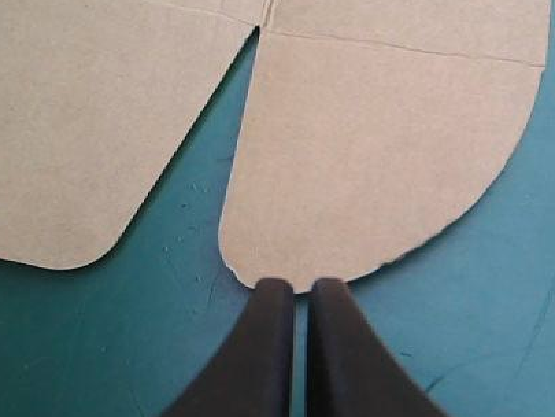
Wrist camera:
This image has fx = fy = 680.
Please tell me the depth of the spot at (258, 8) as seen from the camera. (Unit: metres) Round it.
0.24 metres

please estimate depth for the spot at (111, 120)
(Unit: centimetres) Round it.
23 centimetres

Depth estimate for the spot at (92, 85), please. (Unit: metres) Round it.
0.23 metres

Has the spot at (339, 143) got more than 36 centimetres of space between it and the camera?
no

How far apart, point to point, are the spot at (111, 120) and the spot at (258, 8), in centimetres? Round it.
6 centimetres

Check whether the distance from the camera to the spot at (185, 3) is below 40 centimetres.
yes

